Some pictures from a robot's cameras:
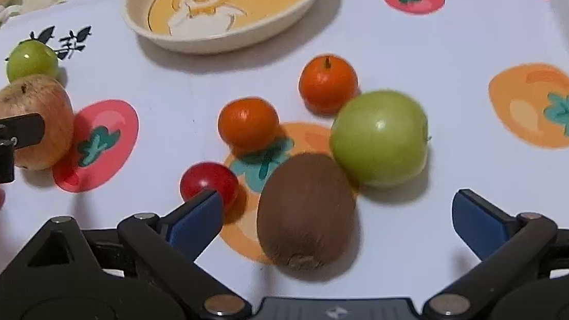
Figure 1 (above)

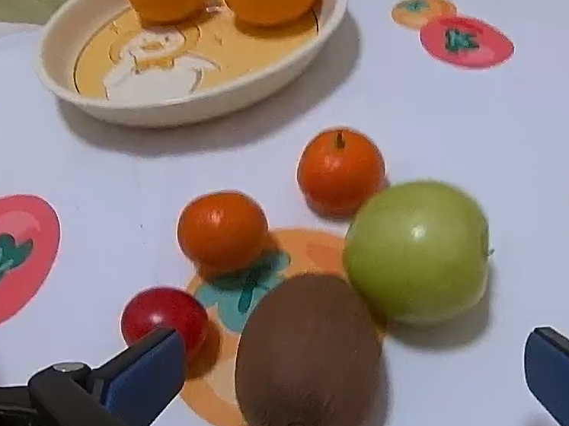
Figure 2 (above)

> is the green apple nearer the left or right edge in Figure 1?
right
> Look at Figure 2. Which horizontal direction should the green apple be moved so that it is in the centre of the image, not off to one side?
left
